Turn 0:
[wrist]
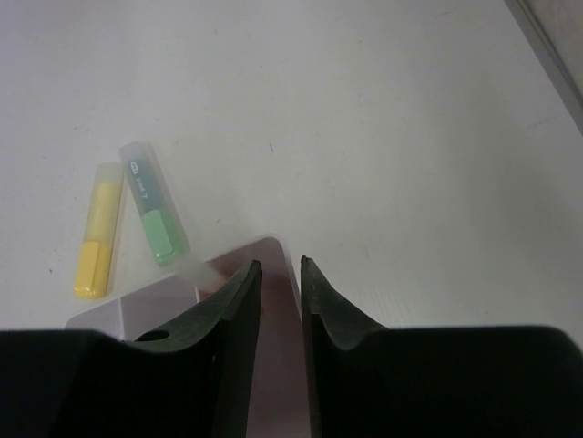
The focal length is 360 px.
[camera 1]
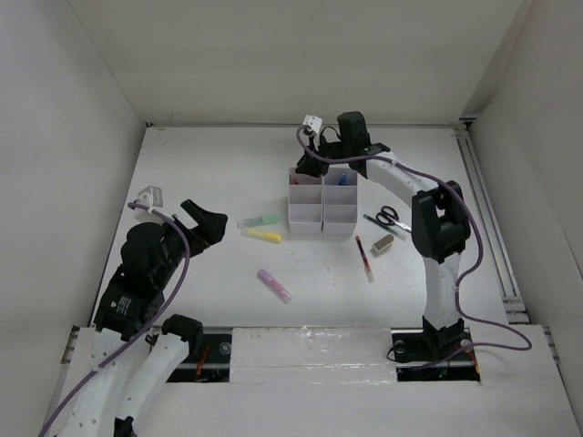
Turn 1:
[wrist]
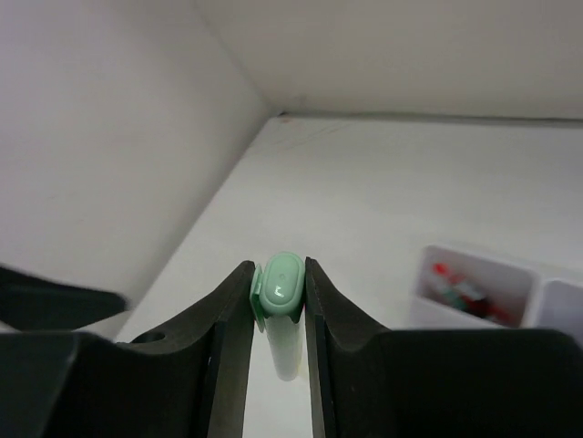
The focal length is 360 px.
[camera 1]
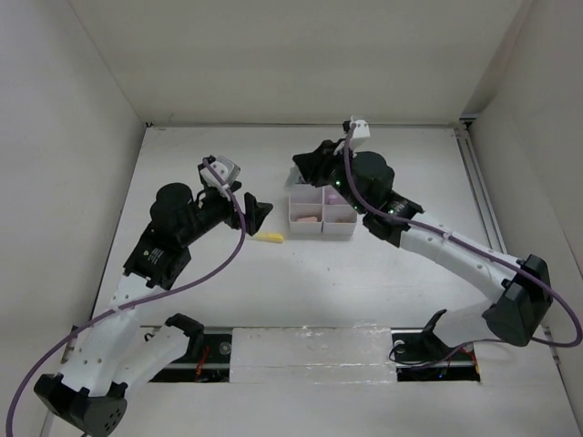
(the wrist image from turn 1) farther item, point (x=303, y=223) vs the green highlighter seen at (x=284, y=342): point (x=303, y=223)
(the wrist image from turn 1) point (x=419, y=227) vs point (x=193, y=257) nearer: point (x=419, y=227)
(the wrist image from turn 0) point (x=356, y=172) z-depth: 31.6 cm
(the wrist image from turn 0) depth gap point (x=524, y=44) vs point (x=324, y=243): 5.3 cm
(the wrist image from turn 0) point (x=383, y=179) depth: 31.3 cm
